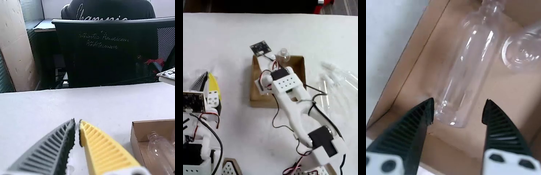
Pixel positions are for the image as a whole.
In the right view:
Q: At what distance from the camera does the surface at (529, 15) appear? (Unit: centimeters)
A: 14.9
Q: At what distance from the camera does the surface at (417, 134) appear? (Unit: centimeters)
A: 9.8
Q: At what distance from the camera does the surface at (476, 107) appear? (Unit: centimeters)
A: 17.5
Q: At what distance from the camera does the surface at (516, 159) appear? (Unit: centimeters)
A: 7.7
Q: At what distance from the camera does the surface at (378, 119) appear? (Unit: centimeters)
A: 14.1
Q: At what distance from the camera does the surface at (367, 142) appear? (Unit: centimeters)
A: 17.5
